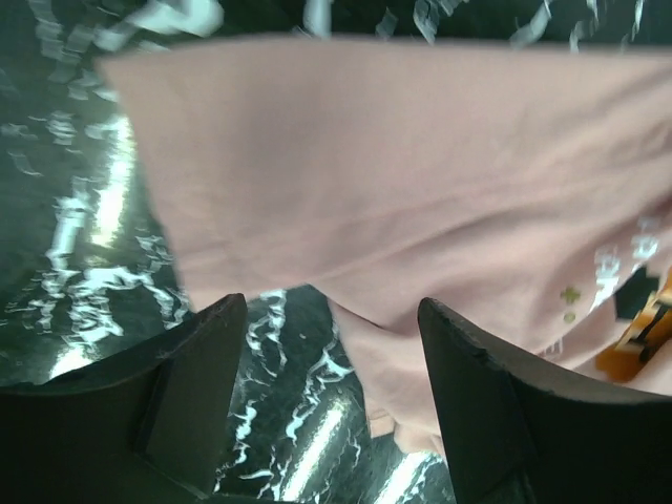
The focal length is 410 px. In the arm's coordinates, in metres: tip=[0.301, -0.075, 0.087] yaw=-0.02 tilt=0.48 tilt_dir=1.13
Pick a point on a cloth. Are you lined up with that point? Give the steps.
Cloth: at (490, 181)
Where the gripper would land: (309, 246)
Gap right in the image ≈ 0.100 m
Gap up in the image ≈ 0.026 m
Image right, in the arm's axes = (cos(yaw), sin(yaw)) = (cos(-0.02), sin(-0.02)) = (1.000, -0.020)
Image up, in the arm's axes = (-sin(yaw), cos(yaw)) = (0.020, 1.000)
Move = gap right · image right + gap up · image up = 0.100 · (1.000, -0.020) + 0.026 · (0.020, 1.000) = (0.101, 0.024) m
New position = tip + move = (0.301, -0.075) + (0.101, 0.024) = (0.402, -0.051) m
Distance to move = √(0.101² + 0.024²) = 0.104 m
Lined up (within 0.02 m)? 0.104 ≥ 0.02, so no
